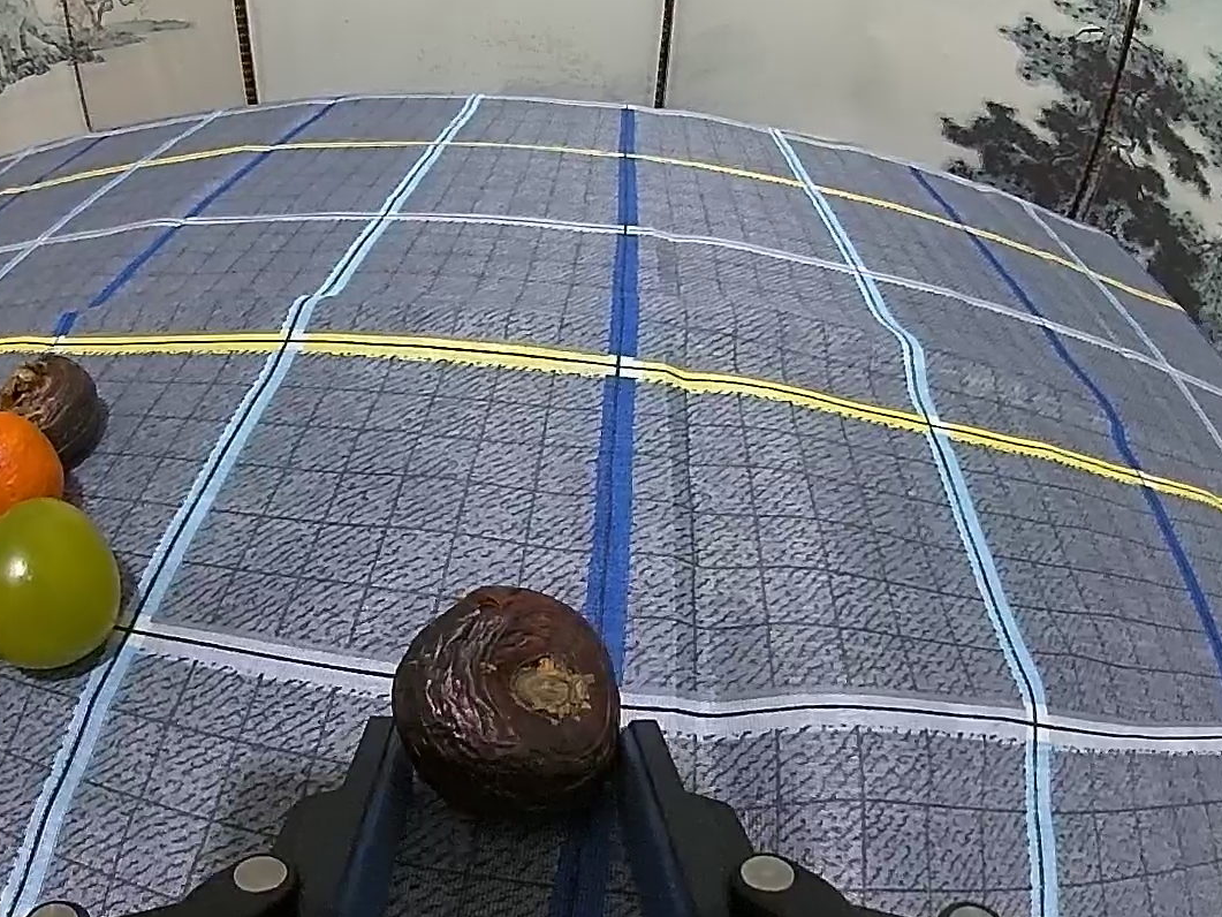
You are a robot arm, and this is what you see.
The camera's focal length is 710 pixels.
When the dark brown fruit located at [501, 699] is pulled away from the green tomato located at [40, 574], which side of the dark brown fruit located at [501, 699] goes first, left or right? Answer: Right.
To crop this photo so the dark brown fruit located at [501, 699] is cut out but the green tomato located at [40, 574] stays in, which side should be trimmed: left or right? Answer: Right.
